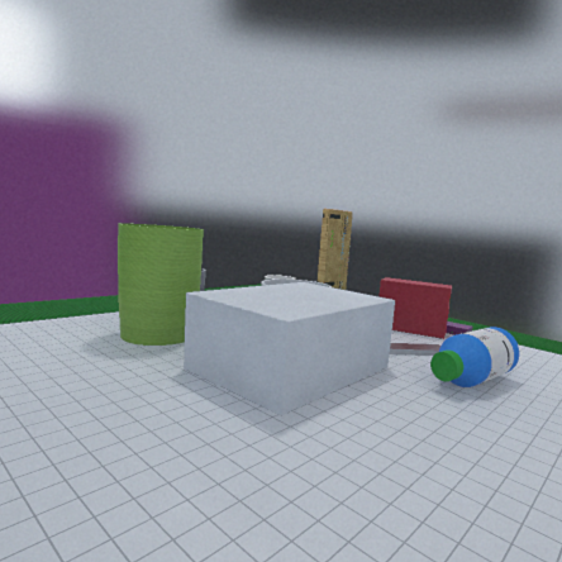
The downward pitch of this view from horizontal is 8°.
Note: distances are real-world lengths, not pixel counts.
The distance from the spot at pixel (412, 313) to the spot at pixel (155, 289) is 37.8 centimeters.
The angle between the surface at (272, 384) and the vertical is 0°.
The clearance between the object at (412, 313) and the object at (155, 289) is 28.0 centimeters.
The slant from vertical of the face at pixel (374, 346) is 0°.
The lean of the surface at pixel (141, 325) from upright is 3°.
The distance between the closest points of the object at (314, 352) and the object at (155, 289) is 7.4 centimeters.
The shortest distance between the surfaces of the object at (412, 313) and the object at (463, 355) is 12.0 centimeters.
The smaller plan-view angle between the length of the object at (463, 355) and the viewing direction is 54°.
